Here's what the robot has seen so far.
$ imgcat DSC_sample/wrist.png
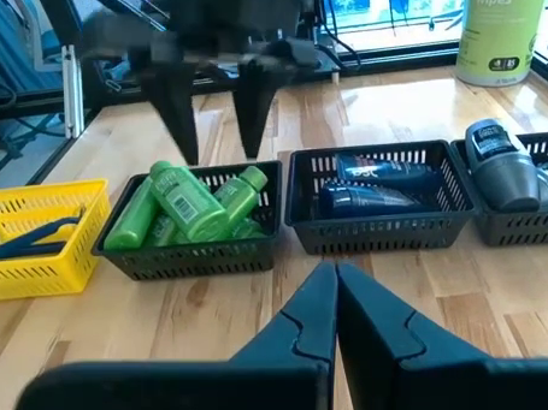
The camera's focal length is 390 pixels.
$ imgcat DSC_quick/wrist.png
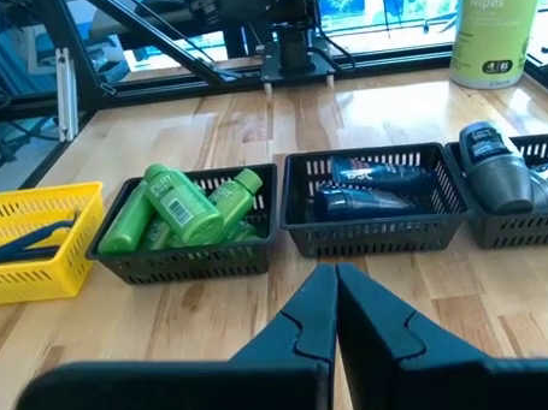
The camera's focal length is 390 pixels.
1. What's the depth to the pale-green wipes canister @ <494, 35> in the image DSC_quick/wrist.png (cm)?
It's 51.3 centimetres away.
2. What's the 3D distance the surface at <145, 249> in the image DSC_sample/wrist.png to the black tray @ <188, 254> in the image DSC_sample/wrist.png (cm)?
They're about 3.4 centimetres apart.
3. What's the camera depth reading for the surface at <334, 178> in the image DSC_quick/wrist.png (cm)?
Estimated at 36.0 centimetres.
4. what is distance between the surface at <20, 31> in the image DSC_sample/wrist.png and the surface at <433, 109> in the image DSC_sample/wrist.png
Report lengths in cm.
roughly 289.6 centimetres
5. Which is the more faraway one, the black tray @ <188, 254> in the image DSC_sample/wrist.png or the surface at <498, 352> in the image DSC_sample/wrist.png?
The black tray @ <188, 254> in the image DSC_sample/wrist.png is further.
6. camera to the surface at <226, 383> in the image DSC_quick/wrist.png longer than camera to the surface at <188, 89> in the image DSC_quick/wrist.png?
No.
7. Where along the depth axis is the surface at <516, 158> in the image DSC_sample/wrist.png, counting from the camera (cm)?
That's 28.9 centimetres.
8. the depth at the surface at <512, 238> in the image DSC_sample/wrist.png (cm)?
The camera is 30.9 centimetres from the surface at <512, 238> in the image DSC_sample/wrist.png.
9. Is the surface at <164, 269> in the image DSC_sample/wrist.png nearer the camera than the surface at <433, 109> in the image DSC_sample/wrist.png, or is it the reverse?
The surface at <164, 269> in the image DSC_sample/wrist.png.
